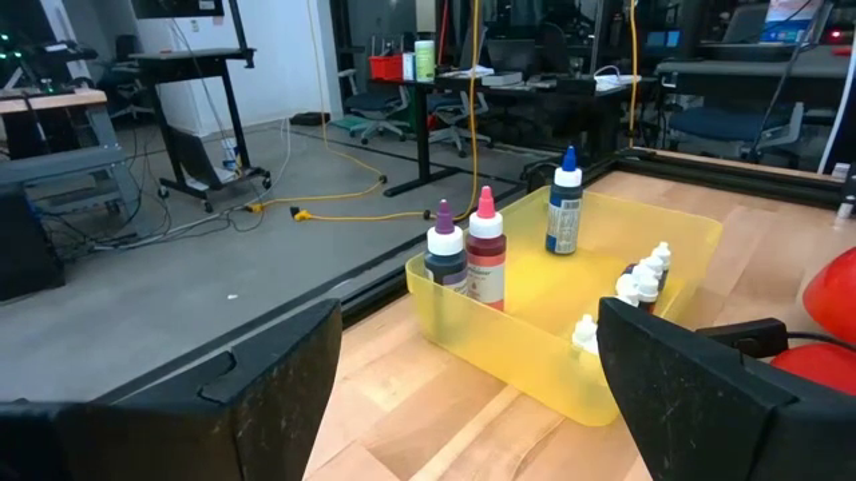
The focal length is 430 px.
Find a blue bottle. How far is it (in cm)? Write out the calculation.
Pixel: (566, 191)
Edges: (561, 254), (569, 146)
Size in pixels = √((569 - 561)² + (254 - 146)²) = 108 px
True size ≈ 12.0 cm
Distance = focal length · true size / size in pixels = 430 · 12.0 / 108 = 47.8 cm
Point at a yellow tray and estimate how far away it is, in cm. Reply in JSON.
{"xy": [512, 342], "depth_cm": 30.1}
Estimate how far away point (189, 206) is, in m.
3.038
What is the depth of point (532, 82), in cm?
233.8
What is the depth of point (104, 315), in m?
1.902
